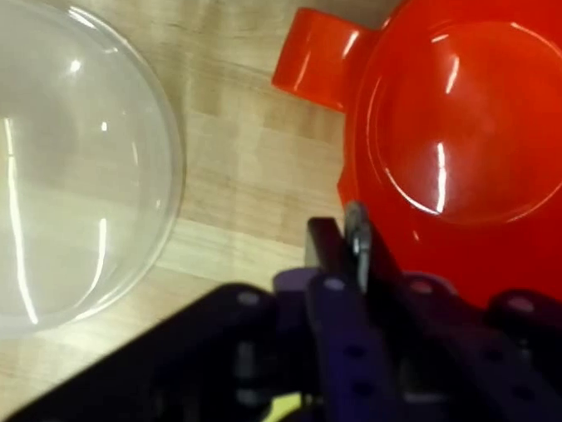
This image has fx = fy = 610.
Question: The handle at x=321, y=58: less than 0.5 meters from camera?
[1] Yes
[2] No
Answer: 1

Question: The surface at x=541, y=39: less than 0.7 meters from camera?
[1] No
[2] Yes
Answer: 2

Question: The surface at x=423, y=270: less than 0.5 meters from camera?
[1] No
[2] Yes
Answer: 2

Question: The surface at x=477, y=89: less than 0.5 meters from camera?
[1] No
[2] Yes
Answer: 2

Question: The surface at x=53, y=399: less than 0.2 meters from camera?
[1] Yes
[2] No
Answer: 1

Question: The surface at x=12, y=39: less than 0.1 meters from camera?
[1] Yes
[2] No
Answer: 2

